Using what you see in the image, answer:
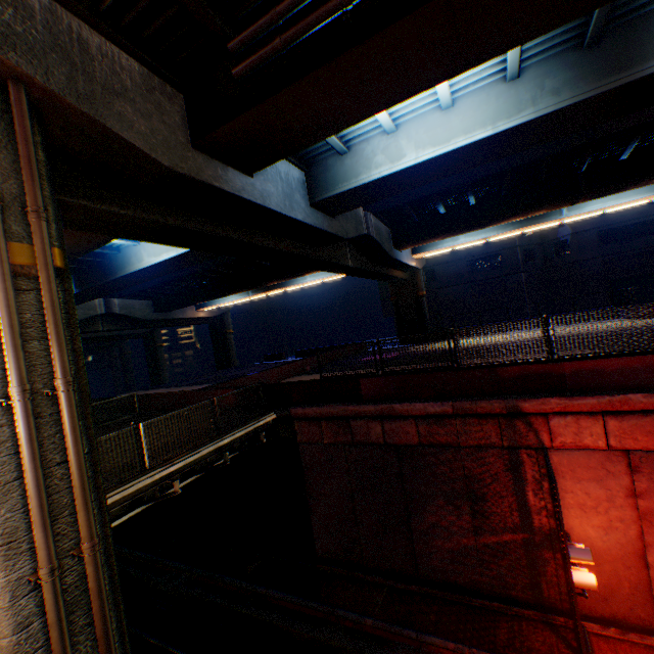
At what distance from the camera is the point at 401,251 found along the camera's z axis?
24281mm

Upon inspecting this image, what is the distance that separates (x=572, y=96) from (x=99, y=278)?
75.0 feet

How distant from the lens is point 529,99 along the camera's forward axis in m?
9.08

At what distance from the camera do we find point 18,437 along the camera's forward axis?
477cm

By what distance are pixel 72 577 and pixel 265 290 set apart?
99.9 feet

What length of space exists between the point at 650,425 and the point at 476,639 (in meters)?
7.34

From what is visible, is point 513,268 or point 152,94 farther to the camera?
point 513,268

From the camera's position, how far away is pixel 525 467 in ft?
30.7

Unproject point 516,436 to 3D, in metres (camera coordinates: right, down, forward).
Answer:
(5.43, 3.14, 9.36)

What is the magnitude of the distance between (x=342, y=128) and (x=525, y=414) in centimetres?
908

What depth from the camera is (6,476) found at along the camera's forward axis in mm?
4598

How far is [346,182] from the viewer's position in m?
11.7

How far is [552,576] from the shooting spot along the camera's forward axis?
364 inches

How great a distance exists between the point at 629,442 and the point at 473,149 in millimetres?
9240

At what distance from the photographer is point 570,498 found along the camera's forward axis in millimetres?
8898

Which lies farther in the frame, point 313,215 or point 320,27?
point 313,215

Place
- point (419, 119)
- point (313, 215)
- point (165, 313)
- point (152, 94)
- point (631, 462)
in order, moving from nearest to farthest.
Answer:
point (152, 94)
point (631, 462)
point (419, 119)
point (313, 215)
point (165, 313)

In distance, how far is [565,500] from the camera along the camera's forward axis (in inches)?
352

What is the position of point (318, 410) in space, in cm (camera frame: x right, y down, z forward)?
(-32, 310, 1219)

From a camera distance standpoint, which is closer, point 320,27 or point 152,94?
point 320,27

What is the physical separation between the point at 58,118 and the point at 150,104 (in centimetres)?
180

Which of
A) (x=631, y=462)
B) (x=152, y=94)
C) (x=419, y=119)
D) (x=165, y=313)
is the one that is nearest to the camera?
(x=152, y=94)

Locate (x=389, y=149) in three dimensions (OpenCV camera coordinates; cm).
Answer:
(211, -594, 1095)
